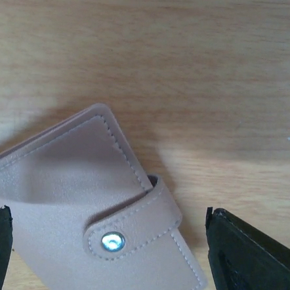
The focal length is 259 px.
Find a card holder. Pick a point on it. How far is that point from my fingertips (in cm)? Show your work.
Where the fingertips would meet: at (108, 221), depth ≈ 9.5 cm
Card holder: at (75, 192), depth ≈ 10.5 cm
Ahead = object depth - fingertip depth = 10.5 - 9.5 = 1.0 cm
Right of the fingertips ≈ -1.3 cm
Down from the fingertips ≈ -0.9 cm
Straight-line distance = √(ahead² + right² + down²) = √(1.0² + (-1.3)² + (-0.9)²) = 1.9 cm
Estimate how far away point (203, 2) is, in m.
0.099
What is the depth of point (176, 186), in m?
0.127
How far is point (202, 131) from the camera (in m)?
0.116
